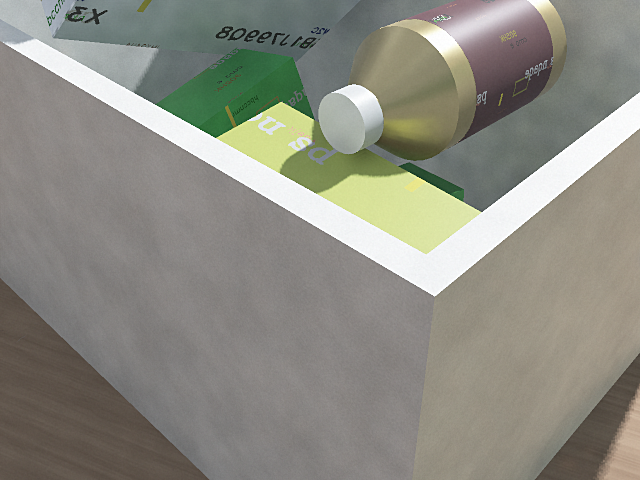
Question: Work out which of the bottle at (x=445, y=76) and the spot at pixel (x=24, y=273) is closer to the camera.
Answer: It looks like the bottle at (x=445, y=76) is nearer.

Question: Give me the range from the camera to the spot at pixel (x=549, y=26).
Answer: Around 38.9 cm.

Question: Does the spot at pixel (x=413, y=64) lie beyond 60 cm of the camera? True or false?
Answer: false

